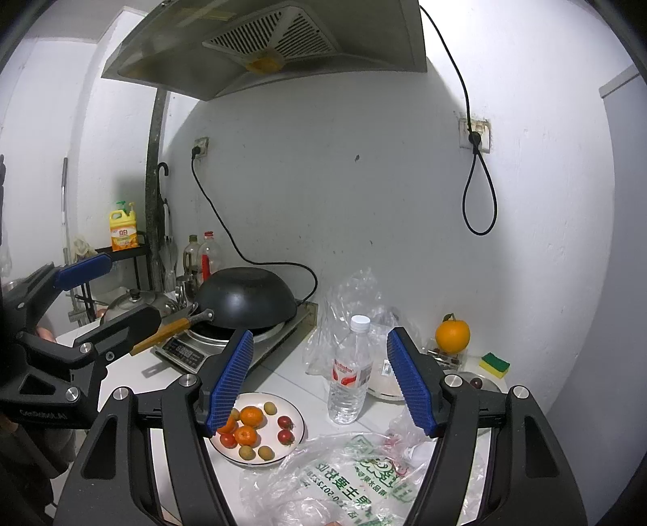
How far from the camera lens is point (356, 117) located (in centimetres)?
63.3

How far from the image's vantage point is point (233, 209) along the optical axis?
874mm

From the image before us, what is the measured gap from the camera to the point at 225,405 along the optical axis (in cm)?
7.4

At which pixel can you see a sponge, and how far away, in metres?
[494,363], 0.543 metres

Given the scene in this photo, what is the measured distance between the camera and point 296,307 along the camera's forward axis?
0.722 metres

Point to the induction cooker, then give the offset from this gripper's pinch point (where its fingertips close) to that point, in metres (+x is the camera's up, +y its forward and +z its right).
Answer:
[190,353], offset (-0.164, 0.350, -0.291)

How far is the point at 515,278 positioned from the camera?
0.537m

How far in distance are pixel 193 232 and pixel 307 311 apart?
638mm

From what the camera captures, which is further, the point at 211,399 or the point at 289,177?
the point at 289,177

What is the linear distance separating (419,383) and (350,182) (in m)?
0.673

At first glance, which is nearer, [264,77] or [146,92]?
[264,77]

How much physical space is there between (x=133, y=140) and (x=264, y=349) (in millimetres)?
1228

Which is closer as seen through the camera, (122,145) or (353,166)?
(353,166)

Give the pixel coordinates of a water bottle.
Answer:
(349,372)

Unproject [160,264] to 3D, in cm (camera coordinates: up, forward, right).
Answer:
(-0.1, 104.3, -78.2)

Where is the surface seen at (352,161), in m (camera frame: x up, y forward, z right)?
(0.296, 0.670, 0.093)

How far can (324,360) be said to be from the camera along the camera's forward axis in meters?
0.495

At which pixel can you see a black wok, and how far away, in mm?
(246, 297), 603 mm

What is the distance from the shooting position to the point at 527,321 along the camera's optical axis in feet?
1.749

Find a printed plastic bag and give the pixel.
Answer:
(356, 481)

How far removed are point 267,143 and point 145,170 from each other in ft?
2.572

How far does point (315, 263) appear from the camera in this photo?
783 mm
